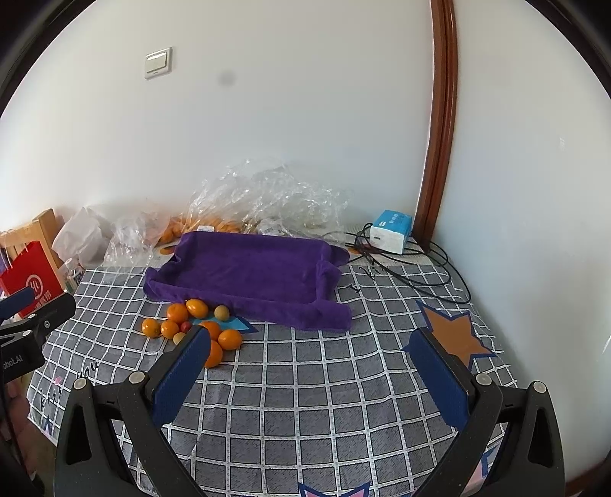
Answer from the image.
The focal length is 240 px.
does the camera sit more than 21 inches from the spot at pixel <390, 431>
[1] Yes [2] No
2
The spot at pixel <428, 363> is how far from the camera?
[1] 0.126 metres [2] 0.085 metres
2
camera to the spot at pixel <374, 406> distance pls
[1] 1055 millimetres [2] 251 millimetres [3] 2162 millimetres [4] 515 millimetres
2
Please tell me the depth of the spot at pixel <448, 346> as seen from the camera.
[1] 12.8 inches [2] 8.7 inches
1
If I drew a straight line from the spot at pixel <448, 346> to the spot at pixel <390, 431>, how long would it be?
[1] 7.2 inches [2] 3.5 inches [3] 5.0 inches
1
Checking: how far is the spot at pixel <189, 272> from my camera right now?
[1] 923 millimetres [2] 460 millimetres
2
